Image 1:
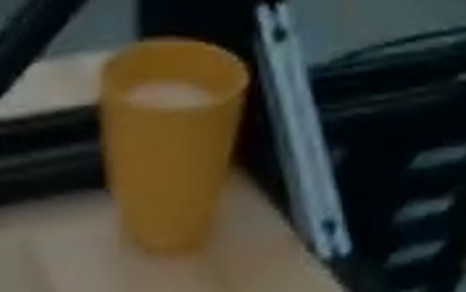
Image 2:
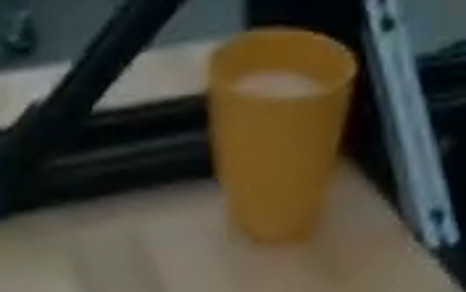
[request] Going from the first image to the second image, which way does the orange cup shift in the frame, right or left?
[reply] Right
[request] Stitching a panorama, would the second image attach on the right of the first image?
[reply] No
